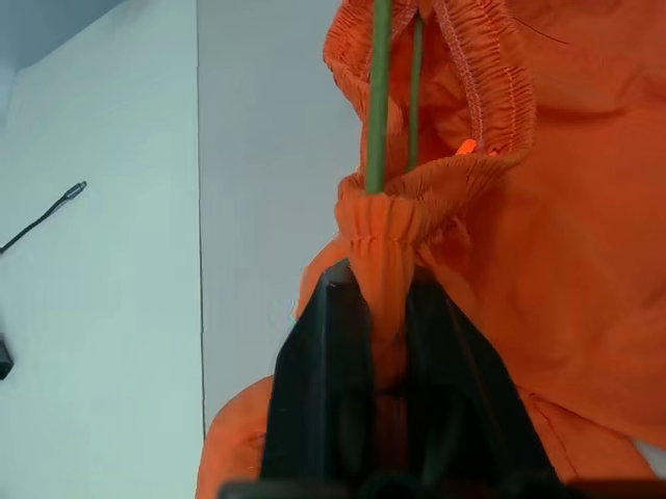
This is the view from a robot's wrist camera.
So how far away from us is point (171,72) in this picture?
around 477 millimetres
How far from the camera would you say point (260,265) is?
around 318 millimetres
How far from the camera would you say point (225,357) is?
around 303 millimetres
